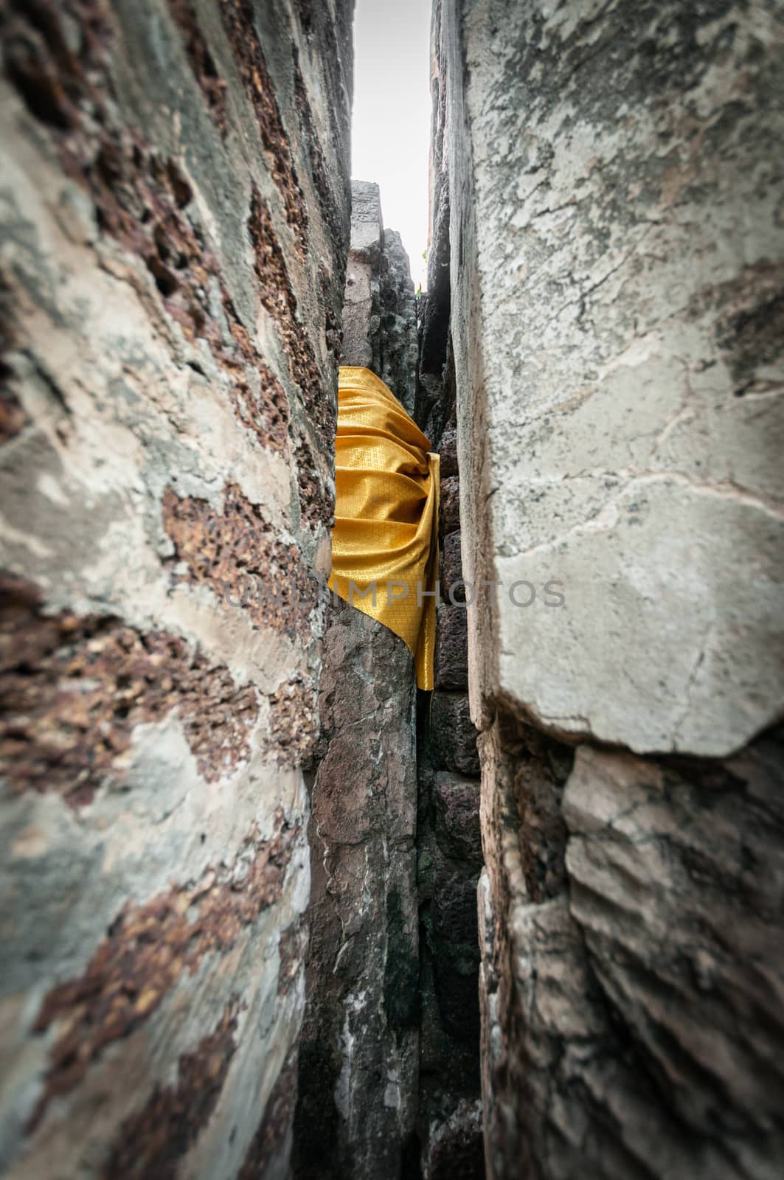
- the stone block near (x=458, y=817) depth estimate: 113.8 centimetres.
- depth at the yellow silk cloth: 128.1 centimetres.
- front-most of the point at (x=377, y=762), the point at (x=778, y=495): The point at (x=778, y=495).
